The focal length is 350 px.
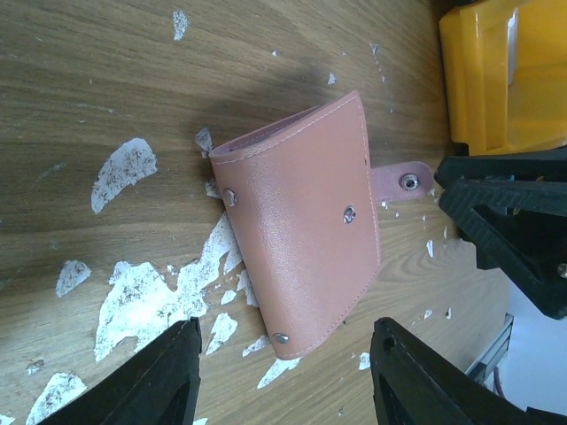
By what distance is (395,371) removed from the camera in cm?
7.8

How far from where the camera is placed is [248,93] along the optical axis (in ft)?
0.459

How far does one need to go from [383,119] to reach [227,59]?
0.120m

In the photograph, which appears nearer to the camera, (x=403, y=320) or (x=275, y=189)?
(x=275, y=189)

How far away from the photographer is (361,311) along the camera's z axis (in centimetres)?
23.6

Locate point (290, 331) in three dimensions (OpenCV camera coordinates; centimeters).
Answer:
(0.4, 5.2, 15.6)

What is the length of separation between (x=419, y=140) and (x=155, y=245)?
0.690ft

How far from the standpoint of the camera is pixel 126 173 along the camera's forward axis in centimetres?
11.1

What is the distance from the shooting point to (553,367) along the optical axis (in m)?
0.642

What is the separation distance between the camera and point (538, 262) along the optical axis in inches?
6.46

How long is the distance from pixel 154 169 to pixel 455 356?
45.2 centimetres

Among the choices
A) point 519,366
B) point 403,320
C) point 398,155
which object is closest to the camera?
point 398,155

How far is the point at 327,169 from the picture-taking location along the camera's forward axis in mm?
146

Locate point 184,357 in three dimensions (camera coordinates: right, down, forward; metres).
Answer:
(-0.024, 0.035, 0.087)

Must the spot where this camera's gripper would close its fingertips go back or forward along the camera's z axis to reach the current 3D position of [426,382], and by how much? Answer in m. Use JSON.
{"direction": "back", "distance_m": 0.032}

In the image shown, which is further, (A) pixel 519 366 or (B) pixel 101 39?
(A) pixel 519 366

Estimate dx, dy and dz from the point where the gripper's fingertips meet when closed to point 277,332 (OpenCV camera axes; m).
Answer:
(-0.003, 0.019, 0.062)

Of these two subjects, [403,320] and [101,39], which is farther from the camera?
[403,320]

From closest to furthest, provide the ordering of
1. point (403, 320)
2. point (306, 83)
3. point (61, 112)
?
1. point (61, 112)
2. point (306, 83)
3. point (403, 320)

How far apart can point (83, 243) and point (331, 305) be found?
11.1 centimetres

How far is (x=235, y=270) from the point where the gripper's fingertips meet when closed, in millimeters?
60

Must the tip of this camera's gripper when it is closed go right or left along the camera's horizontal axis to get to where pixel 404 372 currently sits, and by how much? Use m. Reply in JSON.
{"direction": "right", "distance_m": 0.025}

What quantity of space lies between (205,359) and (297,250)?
6.1 centimetres

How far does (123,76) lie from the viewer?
10.6cm

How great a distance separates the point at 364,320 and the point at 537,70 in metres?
0.301

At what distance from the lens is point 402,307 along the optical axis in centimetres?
28.6

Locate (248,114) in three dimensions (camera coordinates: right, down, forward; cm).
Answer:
(-1.4, -4.1, 14.2)
